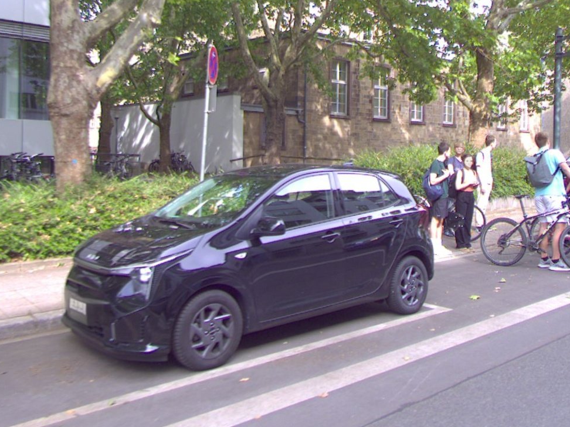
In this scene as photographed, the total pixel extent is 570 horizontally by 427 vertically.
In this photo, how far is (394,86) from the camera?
31976 mm

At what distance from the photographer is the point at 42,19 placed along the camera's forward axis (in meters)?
19.2

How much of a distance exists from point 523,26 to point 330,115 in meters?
10.7

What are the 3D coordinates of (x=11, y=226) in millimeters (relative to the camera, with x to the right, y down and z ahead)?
(-3387, 148, 7349)

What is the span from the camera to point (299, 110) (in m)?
30.1

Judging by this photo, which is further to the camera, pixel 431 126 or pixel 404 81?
pixel 431 126

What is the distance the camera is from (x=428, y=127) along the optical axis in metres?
37.6

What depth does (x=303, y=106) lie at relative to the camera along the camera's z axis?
99.9ft

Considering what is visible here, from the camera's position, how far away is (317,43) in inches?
991

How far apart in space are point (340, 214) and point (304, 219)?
67 centimetres

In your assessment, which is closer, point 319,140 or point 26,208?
point 26,208

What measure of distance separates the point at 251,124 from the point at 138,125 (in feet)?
32.2

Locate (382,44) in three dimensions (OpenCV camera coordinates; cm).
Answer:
(501, -837, 2919)

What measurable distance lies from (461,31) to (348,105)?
61.3ft

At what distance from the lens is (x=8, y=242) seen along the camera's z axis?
720 cm

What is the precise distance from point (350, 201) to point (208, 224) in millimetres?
2264

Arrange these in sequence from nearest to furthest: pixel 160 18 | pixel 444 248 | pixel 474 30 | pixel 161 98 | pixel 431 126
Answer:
1. pixel 160 18
2. pixel 444 248
3. pixel 474 30
4. pixel 161 98
5. pixel 431 126

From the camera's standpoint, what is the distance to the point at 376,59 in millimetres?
33765

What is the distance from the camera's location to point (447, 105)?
128ft

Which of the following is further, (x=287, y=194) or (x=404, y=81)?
(x=404, y=81)

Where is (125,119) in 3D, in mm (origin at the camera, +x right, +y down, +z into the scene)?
(-9957, -5707, 36247)

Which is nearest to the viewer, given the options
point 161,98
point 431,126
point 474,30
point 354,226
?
point 354,226

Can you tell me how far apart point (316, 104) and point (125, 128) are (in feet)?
42.1
